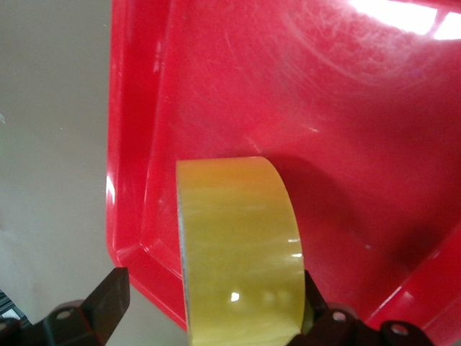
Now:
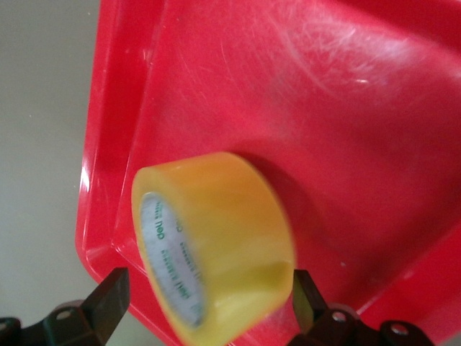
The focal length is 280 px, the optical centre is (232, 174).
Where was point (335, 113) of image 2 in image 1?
[344, 88]
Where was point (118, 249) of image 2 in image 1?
[146, 249]
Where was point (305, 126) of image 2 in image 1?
[315, 105]
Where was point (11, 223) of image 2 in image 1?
[52, 232]
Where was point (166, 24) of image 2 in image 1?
[173, 23]
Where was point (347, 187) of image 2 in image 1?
[364, 163]
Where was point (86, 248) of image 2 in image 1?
[117, 248]
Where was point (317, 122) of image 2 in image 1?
[327, 99]
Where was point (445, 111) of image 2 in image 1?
out of view
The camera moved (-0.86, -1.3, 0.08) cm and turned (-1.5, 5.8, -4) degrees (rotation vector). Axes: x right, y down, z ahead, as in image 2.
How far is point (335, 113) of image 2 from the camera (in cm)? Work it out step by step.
Same point in image 1: (344, 88)
Lens distortion: small
Corrected for the turn = (344, 88) rotated by (1.5, -5.8, 4) degrees = (319, 90)
Parallax in y = 90 − 113 = -23 px
Pixels from centre = 90 − 174 = -84 px
Depth = (focal length × move down − pixels from centre × move ahead) ÷ parallax = (280 × (-1.3) − (-84) × 0.08) ÷ (-23) = (-364 − (-6.72)) ÷ (-23) = -357.28 ÷ (-23) = 15.5 cm
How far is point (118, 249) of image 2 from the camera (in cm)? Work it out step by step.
Same point in image 1: (146, 249)
Lens distortion: small
Corrected for the turn = (146, 249) rotated by (1.5, -5.8, 4) degrees = (110, 237)
Parallax in y = 237 − 249 = -12 px
Pixels from centre = 237 − 174 = 63 px
Depth = (focal length × move down − pixels from centre × move ahead) ÷ parallax = (280 × (-1.3) − 63 × 0.08) ÷ (-12) = (-364 − 5.04) ÷ (-12) = -369.04 ÷ (-12) = 30.8 cm
